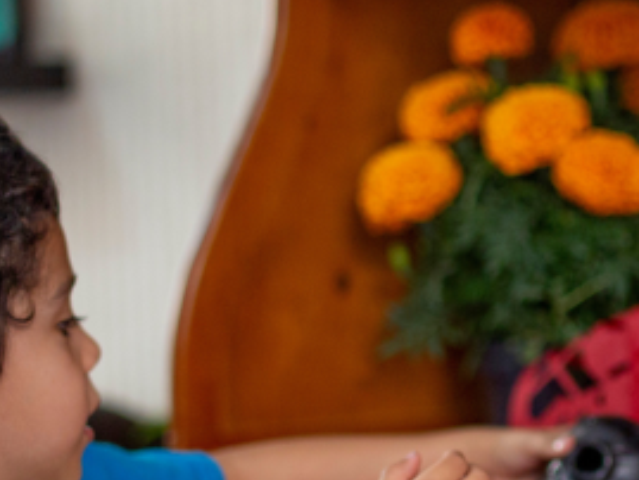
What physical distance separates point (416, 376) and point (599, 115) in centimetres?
28

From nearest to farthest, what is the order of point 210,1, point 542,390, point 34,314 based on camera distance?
point 34,314
point 542,390
point 210,1

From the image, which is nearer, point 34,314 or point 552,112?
point 34,314

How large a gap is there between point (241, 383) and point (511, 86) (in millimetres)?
339

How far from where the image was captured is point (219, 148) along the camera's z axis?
1.96 m

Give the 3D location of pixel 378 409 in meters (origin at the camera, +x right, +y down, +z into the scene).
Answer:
(0.05, 0.15, 1.38)

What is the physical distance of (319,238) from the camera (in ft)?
4.44

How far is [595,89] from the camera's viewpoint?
4.34 feet

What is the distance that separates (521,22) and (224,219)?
0.29 m

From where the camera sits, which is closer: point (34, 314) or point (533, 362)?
point (34, 314)

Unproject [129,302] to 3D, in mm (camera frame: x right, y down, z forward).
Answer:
(-254, 85, 2162)

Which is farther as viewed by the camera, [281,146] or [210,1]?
[210,1]

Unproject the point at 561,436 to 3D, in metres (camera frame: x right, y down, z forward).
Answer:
(0.17, 0.14, 1.12)

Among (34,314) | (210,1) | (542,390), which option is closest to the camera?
(34,314)

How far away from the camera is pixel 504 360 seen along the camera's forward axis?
130cm

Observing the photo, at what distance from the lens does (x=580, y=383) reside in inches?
49.2

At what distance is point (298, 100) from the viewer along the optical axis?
133cm

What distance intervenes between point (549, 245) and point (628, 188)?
8cm

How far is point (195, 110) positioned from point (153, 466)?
3.12ft

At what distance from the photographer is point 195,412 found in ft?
4.25

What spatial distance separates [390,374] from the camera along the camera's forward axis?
4.55ft

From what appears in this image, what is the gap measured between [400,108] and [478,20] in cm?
10

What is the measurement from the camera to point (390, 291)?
1.39m
